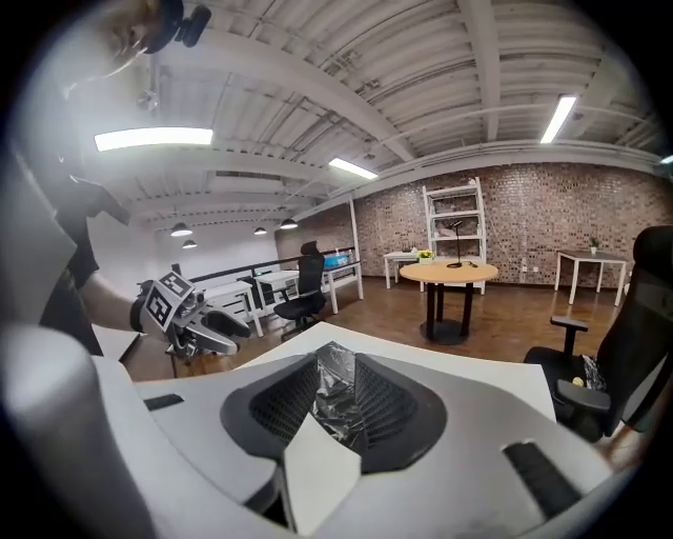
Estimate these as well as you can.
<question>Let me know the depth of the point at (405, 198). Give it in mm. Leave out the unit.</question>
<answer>3458</answer>
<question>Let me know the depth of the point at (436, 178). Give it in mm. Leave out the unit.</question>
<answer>2871</answer>
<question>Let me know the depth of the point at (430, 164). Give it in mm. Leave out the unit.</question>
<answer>2797</answer>
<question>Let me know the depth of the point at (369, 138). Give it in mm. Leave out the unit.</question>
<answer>2399</answer>
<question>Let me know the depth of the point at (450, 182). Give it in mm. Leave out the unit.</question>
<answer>2696</answer>
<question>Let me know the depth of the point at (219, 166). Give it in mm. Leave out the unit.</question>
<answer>1888</answer>
